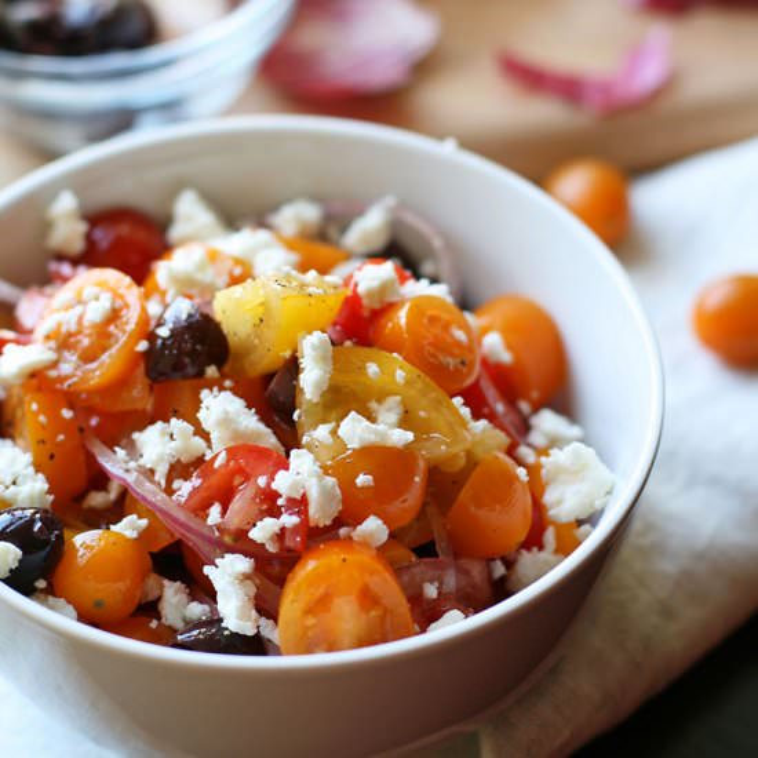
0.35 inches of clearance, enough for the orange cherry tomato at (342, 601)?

No

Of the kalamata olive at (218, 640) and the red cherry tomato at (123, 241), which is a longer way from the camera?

red cherry tomato

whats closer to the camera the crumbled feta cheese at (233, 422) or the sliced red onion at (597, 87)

crumbled feta cheese

